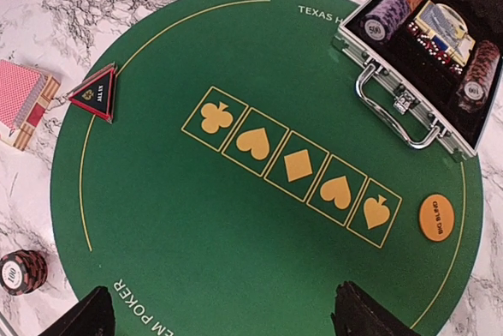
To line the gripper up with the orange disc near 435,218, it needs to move 0.221 meters right.
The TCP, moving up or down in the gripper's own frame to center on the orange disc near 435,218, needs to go 0.078 meters down.
